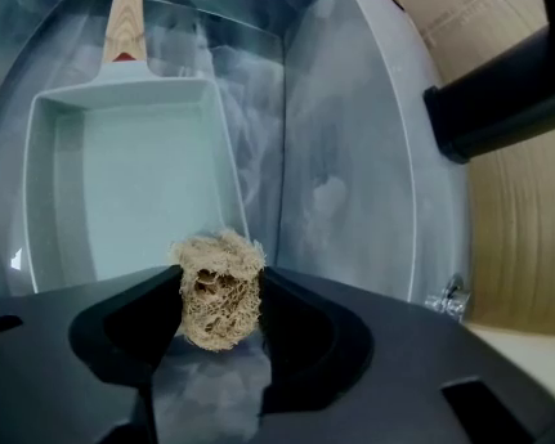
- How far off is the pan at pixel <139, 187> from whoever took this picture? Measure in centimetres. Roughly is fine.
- 13 cm
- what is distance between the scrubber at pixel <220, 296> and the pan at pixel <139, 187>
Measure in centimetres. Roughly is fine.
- 11 cm
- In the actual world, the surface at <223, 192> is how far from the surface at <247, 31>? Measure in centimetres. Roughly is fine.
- 23 cm
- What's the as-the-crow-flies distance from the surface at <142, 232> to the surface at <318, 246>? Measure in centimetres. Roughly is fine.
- 14 cm
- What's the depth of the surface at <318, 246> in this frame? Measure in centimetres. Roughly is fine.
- 15 cm
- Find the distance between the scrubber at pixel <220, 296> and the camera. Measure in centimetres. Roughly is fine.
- 10 cm
